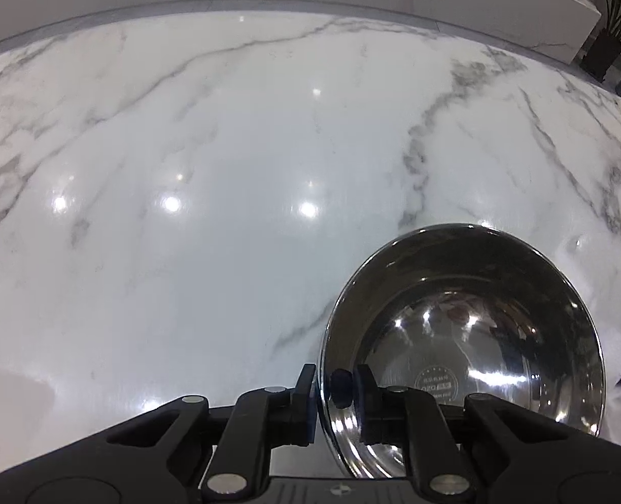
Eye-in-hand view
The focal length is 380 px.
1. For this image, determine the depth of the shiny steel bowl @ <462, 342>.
Looking through the camera, the shiny steel bowl @ <462, 342> is about 18.7 centimetres away.
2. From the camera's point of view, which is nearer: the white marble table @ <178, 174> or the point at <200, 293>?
Of the white marble table @ <178, 174> and the point at <200, 293>, the one in front from the camera's view is the point at <200, 293>.
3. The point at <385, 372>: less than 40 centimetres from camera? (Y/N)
Y
